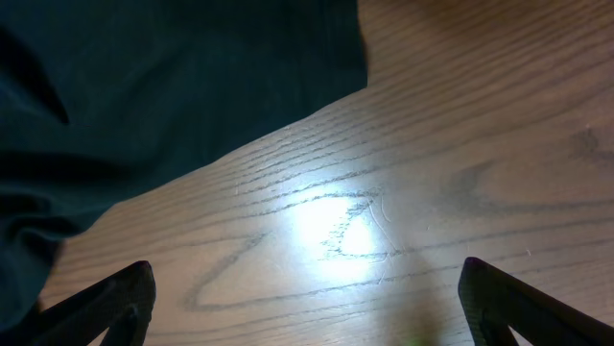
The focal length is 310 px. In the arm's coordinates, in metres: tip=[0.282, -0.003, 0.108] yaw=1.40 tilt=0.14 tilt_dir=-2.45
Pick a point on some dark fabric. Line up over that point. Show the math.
Dark fabric: at (148, 82)
Going straight down, the gripper lands at: (324, 163)
Offset right in the picture ≈ -0.115 m
Offset up in the picture ≈ 0.052 m
Picture right, in the arm's axes = (cos(yaw), sin(yaw)) = (cos(1.40), sin(1.40)) = (0.170, 0.985)
Picture up, in the arm's axes = (-sin(yaw), cos(yaw)) = (-0.985, 0.170)
Move = offset right * picture right + offset up * picture up = -0.115 * (0.170, 0.985) + 0.052 * (-0.985, 0.170) = (-0.071, -0.104) m
Target = tip + move = (0.282, -0.003) + (-0.071, -0.104) = (0.211, -0.107) m
Distance to move = sqrt((-0.071)^2 + (-0.104)^2) = 0.126 m
Lined up before moving (within 0.02 m)? 0.126 >= 0.02, so no
